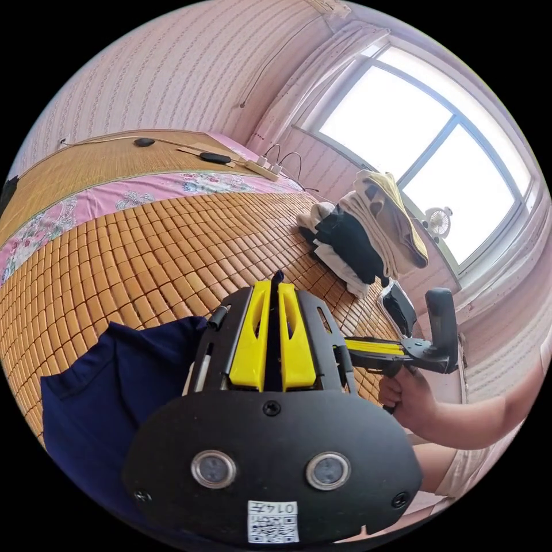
[request] How far is the surface at column 218, row 246 from where the picture was taken? I need it in centimetres.
[reply] 36.5
[request] Is distance camera to the surface at column 206, row 283 smaller than 50 centimeters?
[reply] yes
[request] Straight-line distance, the surface at column 218, row 246 to the surface at column 206, row 283? I need it in centimetres.
[reply] 11.5
[request] Tell me if the surface at column 255, row 173 is farther away than the surface at column 222, row 141.
[reply] no
[request] Roughly how much farther back than the surface at column 287, row 350 is the surface at column 201, row 315? I need it in centimetres.
[reply] 17.8
